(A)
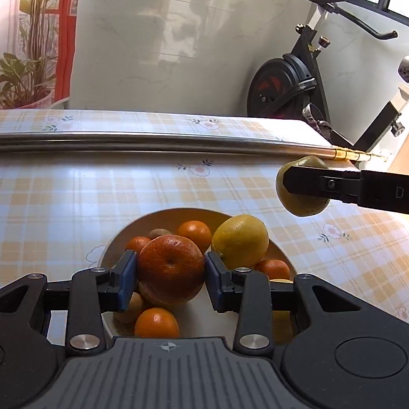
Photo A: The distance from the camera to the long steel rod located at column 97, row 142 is 15.6 in.
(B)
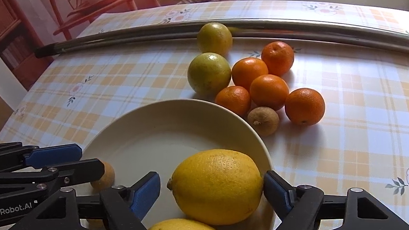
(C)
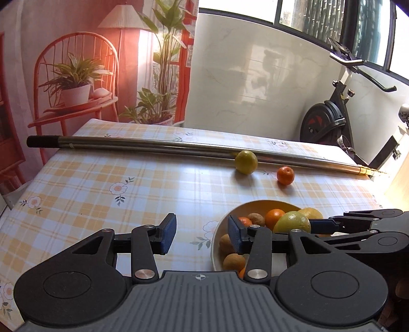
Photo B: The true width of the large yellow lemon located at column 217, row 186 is 2.1 in.
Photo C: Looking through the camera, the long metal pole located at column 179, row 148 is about 15.7 in away.
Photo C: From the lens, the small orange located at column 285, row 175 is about 14.2 in away.
